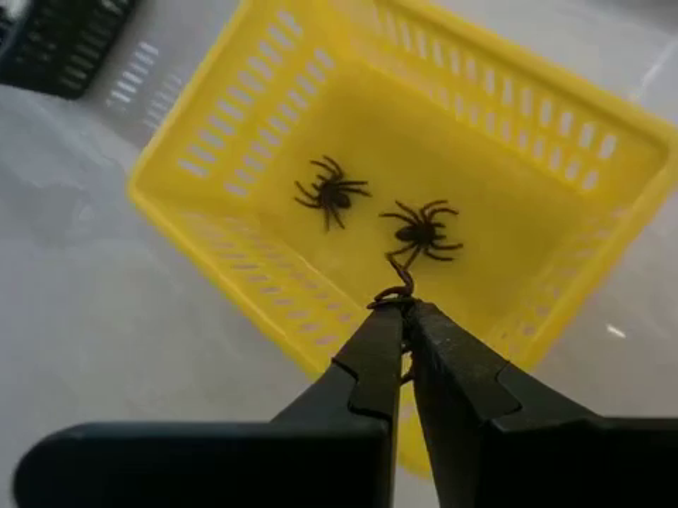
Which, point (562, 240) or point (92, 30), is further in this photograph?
point (92, 30)

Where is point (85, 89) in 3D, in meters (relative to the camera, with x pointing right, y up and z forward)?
(-0.147, 0.096, 0.276)

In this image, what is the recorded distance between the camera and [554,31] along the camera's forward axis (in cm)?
17.9

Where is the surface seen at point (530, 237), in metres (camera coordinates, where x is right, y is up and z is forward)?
(0.072, 0.006, 0.167)

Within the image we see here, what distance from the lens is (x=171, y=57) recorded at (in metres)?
0.263

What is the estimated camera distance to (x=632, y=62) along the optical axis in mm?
165

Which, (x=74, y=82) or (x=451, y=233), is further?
(x=74, y=82)

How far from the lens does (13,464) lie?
265mm

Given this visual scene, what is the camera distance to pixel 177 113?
176mm

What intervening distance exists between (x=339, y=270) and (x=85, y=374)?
0.518 ft

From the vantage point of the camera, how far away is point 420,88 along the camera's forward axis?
185 millimetres

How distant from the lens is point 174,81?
0.259 m

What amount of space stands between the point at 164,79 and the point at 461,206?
18.5cm

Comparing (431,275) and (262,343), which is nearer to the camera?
(431,275)

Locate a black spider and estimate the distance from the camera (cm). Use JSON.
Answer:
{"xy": [420, 233], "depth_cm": 18.5}

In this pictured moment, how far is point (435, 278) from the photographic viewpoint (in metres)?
0.180

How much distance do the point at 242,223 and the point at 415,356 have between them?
0.421ft

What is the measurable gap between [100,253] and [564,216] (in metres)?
0.236
